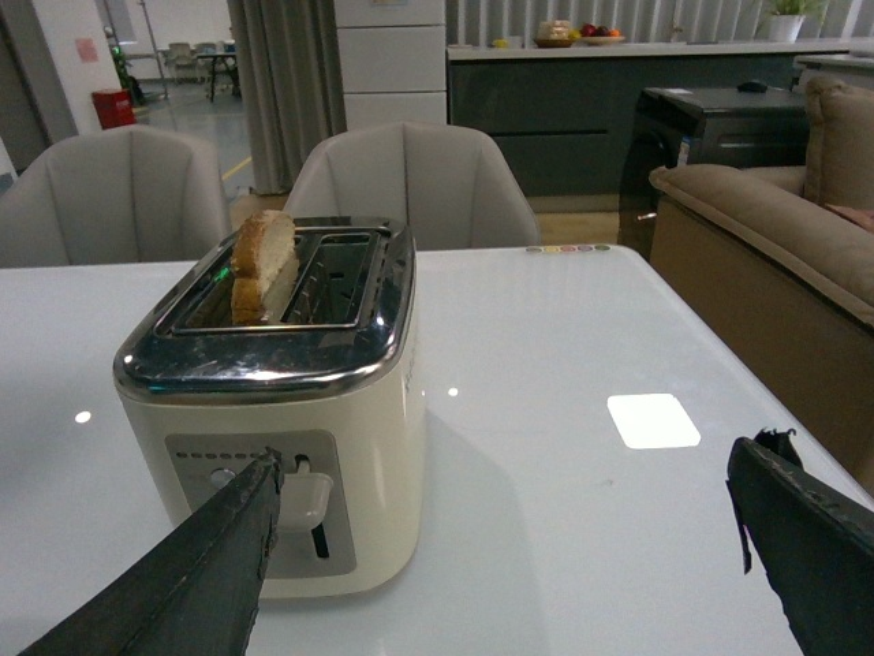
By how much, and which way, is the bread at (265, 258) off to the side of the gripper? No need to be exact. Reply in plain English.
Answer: For the fingers to line up with the bread at (265, 258), the hand should shift 113 millimetres to the left.
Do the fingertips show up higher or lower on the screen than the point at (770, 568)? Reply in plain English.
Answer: The fingertips are higher in the picture.
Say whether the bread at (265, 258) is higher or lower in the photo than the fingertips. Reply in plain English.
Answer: The bread at (265, 258) is higher in the photo.
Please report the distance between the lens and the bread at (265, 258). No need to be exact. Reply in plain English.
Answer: The distance between the camera and the bread at (265, 258) comes out to 325 millimetres.
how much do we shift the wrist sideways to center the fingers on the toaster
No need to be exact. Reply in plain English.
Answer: The off-center distance of the toaster from the gripper centerline is 64 millimetres to the left.
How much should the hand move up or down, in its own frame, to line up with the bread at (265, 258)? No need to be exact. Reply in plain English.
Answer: In gripper coordinates, the vertical correction needed to align with the bread at (265, 258) is 54 millimetres down.
